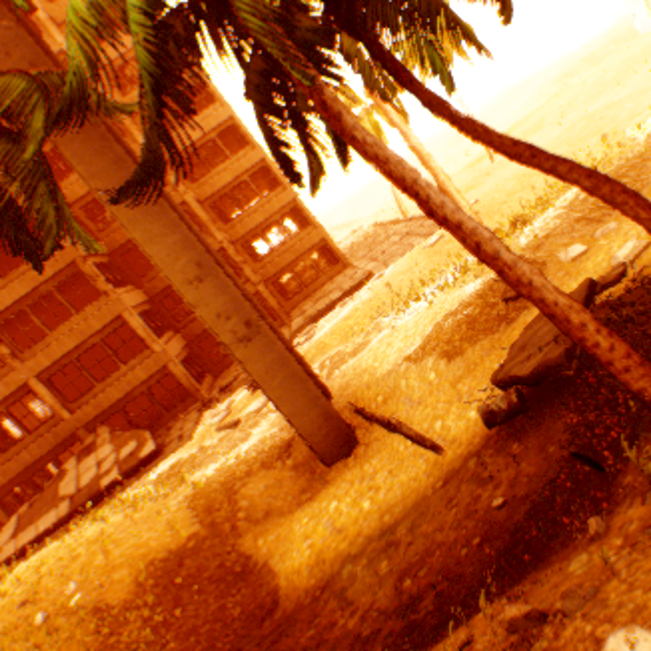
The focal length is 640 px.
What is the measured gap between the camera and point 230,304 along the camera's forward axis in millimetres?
17952

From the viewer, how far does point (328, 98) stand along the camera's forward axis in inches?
329

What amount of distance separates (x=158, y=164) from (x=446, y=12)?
5.63 metres

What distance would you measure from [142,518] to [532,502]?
1372cm

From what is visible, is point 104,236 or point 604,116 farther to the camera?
point 104,236

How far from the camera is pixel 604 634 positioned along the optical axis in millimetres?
4704

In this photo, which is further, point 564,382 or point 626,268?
point 626,268

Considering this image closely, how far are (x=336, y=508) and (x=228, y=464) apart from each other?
623 cm

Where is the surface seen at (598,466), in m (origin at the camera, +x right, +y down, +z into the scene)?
(4.04, 2.08, 8.89)

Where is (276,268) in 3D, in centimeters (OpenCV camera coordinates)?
(-271, -361, 4140)

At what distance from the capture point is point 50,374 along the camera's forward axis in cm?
3153

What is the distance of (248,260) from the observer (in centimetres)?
4133

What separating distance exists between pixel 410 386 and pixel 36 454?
2007 cm

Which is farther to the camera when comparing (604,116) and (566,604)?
(604,116)

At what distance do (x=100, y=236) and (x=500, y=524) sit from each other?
30.4 meters

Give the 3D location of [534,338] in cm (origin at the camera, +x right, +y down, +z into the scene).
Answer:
(490, 30, 1426)

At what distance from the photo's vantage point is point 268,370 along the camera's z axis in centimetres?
1822

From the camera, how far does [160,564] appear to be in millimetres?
17440

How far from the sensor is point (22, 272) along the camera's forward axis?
30.9m

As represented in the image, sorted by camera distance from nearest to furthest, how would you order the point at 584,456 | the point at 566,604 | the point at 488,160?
the point at 566,604, the point at 584,456, the point at 488,160

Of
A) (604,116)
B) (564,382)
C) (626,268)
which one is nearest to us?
(564,382)

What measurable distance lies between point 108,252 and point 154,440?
11.8 meters

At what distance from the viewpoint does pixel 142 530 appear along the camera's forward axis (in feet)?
63.6
